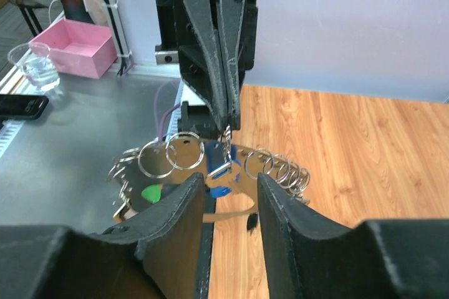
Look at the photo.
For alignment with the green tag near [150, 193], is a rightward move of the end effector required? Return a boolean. false
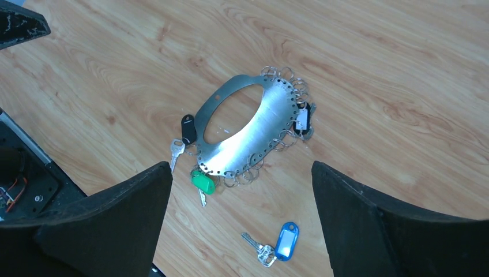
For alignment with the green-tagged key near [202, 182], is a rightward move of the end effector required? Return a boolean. false
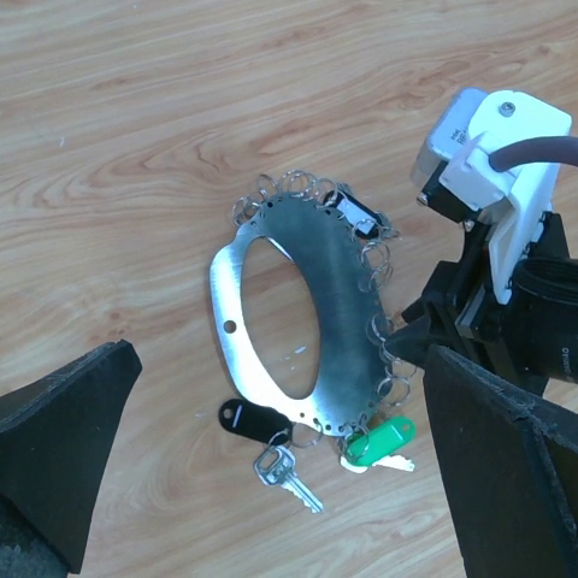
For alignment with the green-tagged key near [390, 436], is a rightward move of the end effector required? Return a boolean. true
